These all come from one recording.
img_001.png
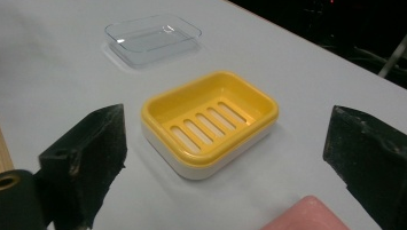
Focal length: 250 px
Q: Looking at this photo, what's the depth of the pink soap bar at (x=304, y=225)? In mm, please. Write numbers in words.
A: one hundred seventy-nine millimetres
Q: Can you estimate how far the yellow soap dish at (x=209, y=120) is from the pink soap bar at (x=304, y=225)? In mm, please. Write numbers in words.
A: one hundred thirty-six millimetres
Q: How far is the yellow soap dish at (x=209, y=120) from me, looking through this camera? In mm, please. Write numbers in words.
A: two hundred seventy-three millimetres
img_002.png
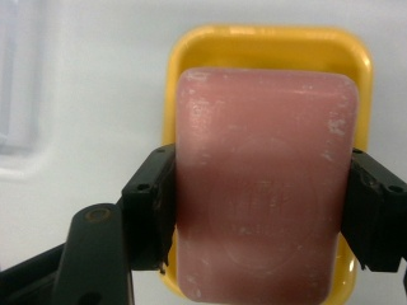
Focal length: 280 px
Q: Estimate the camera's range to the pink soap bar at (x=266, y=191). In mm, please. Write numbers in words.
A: seventy-nine millimetres
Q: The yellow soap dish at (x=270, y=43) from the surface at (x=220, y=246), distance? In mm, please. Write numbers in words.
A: ninety-two millimetres
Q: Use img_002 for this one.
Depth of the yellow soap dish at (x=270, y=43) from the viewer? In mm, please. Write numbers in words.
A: one hundred twenty-five millimetres
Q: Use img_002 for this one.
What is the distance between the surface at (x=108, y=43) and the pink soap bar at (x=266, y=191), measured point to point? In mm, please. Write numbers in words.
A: one hundred forty-seven millimetres
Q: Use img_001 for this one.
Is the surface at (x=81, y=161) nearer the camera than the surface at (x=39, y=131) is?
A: yes
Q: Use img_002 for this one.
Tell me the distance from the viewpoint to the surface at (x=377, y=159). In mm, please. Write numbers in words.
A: one hundred forty-five millimetres
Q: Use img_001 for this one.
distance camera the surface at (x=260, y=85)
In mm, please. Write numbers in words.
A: three hundred fifty-four millimetres
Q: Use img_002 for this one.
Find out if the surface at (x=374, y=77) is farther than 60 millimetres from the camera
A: yes
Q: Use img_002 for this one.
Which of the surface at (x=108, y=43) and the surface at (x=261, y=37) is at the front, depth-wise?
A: the surface at (x=261, y=37)
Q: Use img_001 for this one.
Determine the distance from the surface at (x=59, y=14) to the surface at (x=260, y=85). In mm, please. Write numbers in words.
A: three hundred eighty millimetres
